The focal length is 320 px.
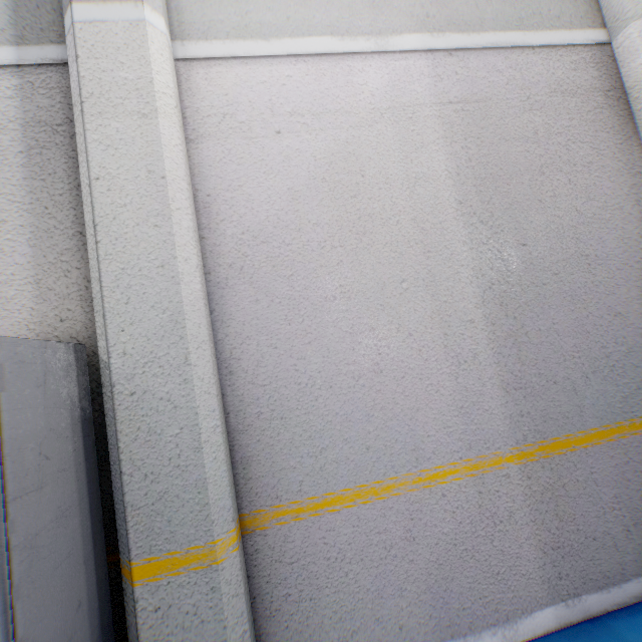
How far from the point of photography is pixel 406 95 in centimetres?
233

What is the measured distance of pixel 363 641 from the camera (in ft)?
6.01

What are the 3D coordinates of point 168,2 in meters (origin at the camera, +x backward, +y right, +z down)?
(-2.18, -1.04, -2.16)

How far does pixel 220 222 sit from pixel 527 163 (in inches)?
89.3

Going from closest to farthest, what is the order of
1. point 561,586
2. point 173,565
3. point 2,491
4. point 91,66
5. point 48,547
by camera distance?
point 2,491 → point 48,547 → point 173,565 → point 91,66 → point 561,586

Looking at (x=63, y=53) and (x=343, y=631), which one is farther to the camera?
(x=63, y=53)

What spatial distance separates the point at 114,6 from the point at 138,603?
10.5 feet

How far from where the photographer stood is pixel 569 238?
2350 mm

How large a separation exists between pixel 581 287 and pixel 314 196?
2.01 metres

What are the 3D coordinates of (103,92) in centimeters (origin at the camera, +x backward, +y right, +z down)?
(-180, -122, -128)

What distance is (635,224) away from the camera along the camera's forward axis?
8.01 ft

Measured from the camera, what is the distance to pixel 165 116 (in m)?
1.86

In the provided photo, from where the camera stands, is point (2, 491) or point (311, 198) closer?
point (2, 491)

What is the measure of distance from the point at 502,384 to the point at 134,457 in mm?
2211

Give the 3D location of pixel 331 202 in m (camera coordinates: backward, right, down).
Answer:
(-2.15, 0.07, -0.79)

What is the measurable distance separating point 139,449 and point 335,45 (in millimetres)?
2891

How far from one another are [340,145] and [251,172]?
64 cm

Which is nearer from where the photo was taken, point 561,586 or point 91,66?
point 91,66

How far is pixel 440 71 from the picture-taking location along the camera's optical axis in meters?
2.39

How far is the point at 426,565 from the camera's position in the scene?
193 cm

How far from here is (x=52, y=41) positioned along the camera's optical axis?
80.4 inches

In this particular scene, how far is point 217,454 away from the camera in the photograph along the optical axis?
5.55 ft

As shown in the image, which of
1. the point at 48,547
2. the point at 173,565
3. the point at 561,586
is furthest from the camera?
the point at 561,586
